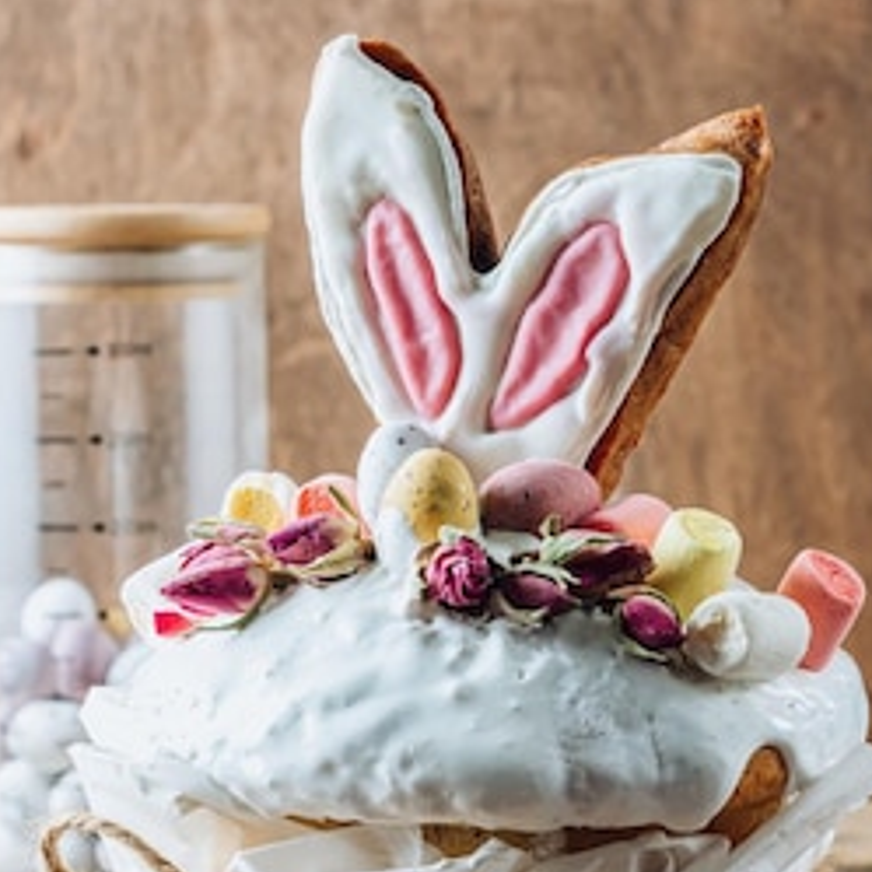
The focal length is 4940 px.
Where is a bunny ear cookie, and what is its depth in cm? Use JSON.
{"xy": [527, 295], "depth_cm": 89.7}
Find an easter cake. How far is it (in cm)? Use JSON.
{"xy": [478, 754], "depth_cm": 84.9}
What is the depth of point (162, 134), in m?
1.375
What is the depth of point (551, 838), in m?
0.866
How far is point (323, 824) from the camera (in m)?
0.885
